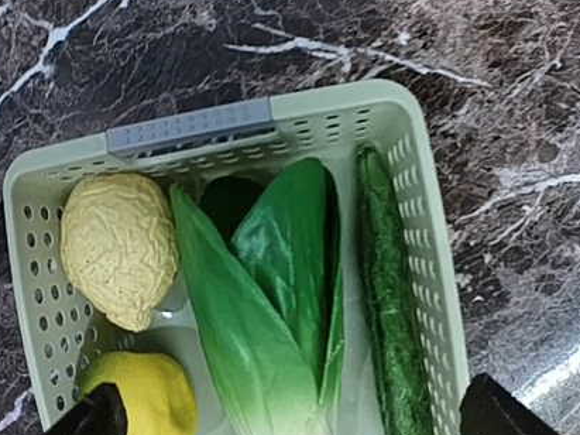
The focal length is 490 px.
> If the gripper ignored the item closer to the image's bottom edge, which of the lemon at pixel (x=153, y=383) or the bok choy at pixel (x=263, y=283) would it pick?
the bok choy
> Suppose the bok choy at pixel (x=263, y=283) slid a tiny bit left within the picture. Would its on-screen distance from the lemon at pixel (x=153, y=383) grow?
no
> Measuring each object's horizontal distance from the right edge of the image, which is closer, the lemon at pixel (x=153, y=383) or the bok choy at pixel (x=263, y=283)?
the bok choy
